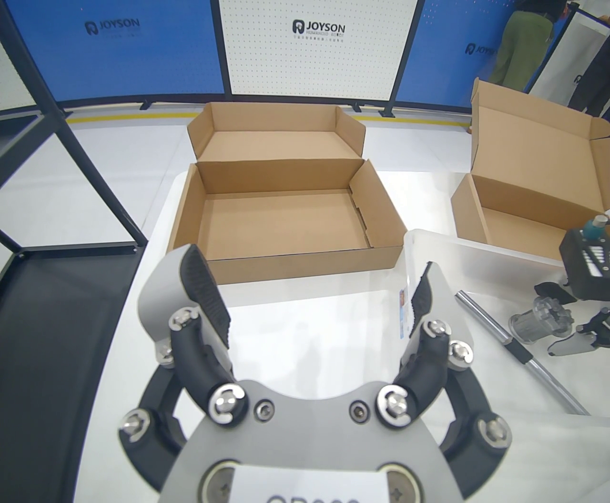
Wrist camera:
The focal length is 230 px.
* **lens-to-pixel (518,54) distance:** 1.4 m
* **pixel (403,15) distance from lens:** 1.5 m
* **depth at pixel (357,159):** 0.5 m
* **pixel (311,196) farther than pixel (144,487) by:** 0.3 m
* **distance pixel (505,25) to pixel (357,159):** 2.3 m
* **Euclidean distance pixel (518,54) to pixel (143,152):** 2.7 m
